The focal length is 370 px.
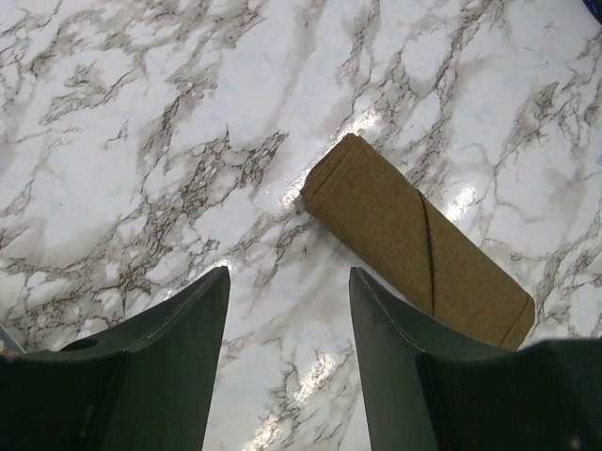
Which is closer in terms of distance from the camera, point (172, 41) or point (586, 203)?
point (172, 41)

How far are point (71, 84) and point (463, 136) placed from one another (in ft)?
1.259

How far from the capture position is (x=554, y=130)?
1.301ft

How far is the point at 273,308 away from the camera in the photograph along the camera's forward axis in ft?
1.104

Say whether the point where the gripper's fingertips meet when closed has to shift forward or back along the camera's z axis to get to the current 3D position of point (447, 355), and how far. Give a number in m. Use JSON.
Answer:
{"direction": "back", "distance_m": 0.085}

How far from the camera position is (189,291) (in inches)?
4.51

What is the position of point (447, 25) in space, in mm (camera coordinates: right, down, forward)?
(155, -220, 392)

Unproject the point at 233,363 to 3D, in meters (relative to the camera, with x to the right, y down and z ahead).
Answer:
(-0.062, 0.119, 0.327)

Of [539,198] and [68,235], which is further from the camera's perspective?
[539,198]

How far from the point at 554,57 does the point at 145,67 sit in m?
0.435

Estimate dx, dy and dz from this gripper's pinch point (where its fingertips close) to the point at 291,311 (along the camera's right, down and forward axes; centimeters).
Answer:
(-0.5, 5.6, 18.9)

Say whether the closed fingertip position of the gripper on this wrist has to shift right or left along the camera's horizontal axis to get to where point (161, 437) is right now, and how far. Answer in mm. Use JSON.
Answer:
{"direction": "left", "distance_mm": 25}

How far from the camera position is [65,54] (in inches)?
13.24

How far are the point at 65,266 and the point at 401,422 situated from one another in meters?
0.332

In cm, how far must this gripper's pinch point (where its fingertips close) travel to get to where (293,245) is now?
19.6

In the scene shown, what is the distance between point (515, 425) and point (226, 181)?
325 mm

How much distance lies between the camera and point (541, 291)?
0.375 m

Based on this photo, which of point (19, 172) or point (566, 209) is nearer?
point (19, 172)

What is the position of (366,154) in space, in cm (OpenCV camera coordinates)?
(5.7, -6.8, 33.1)

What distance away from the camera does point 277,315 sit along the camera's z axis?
0.336 m

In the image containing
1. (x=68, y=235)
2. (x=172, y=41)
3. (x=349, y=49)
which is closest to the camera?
(x=68, y=235)

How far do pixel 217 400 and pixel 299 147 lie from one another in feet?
0.796

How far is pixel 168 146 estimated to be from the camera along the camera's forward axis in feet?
1.113

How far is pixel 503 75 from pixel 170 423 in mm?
450

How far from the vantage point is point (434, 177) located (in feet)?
1.219

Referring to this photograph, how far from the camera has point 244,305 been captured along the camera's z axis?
0.333 metres

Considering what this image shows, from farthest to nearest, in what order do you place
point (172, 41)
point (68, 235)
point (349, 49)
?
point (349, 49)
point (172, 41)
point (68, 235)
